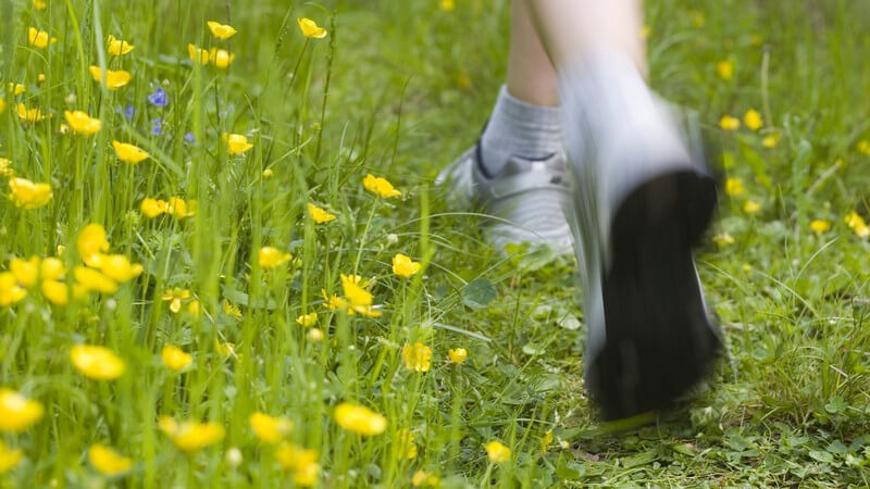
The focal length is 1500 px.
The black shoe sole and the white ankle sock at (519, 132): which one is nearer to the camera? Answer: The black shoe sole.
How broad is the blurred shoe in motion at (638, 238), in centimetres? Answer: Roughly 10.5 cm.
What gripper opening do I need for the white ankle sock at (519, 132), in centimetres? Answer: Roughly 9.2 cm.
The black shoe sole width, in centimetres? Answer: Roughly 8.2 cm.
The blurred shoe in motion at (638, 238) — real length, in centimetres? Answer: Roughly 28.1 cm.
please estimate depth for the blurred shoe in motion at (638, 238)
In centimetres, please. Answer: Roughly 116.7 cm.
